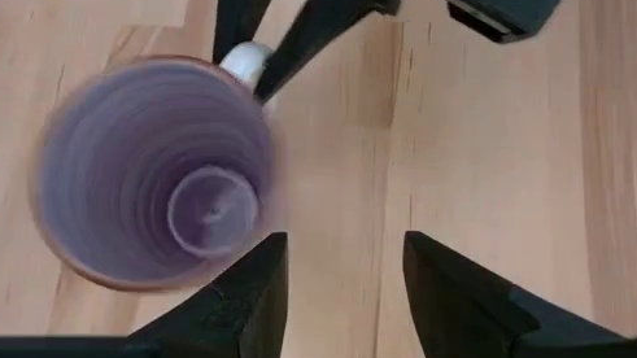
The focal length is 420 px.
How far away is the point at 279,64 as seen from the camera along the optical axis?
17.4 centimetres

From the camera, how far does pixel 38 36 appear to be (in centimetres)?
27.5

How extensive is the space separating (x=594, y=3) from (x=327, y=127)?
0.619 ft

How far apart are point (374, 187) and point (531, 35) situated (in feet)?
0.401

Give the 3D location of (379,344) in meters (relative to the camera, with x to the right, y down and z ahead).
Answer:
(0.032, 0.088, 0.225)

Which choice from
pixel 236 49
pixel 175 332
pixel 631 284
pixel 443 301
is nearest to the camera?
pixel 175 332

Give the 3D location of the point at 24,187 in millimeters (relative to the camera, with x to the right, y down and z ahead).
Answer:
(-180, 5, 251)

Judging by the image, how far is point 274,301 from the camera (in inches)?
3.21

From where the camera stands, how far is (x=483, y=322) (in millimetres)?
67

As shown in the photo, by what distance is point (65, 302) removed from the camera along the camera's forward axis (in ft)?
0.770

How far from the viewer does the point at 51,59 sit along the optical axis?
0.271 metres

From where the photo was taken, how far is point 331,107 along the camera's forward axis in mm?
257

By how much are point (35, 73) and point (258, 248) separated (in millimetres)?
259

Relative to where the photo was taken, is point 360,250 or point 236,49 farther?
point 360,250

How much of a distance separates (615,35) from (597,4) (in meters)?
0.024

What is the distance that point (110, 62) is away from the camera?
26.9 cm

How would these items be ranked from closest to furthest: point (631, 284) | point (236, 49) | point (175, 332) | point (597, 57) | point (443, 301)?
point (175, 332) → point (443, 301) → point (236, 49) → point (631, 284) → point (597, 57)

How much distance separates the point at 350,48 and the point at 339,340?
174mm

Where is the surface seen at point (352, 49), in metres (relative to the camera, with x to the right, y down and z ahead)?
(0.021, -0.082, 0.265)

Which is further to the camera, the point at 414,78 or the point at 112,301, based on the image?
the point at 414,78

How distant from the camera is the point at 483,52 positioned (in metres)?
0.262

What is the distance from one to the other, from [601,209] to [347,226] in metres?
0.143
